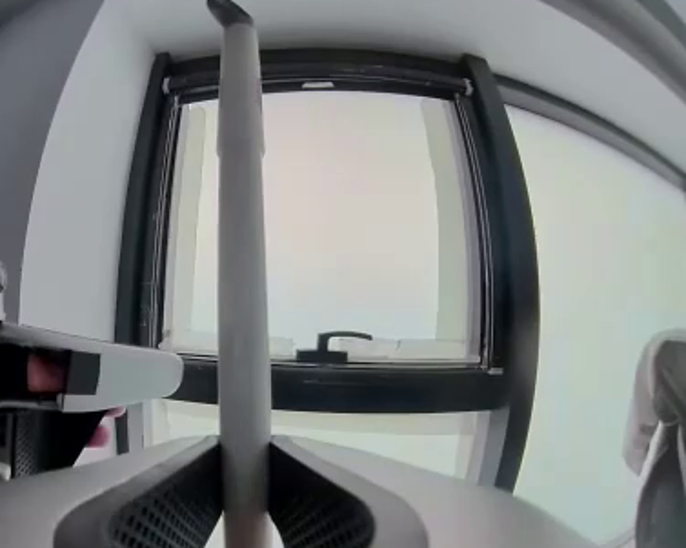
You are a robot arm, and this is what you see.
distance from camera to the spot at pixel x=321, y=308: 25.8 in
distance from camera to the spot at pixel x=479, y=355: 25.9 in
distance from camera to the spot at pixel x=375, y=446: 24.3 in
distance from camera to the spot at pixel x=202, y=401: 19.8 in
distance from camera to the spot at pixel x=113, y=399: 3.3 in
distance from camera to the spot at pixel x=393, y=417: 24.8 in
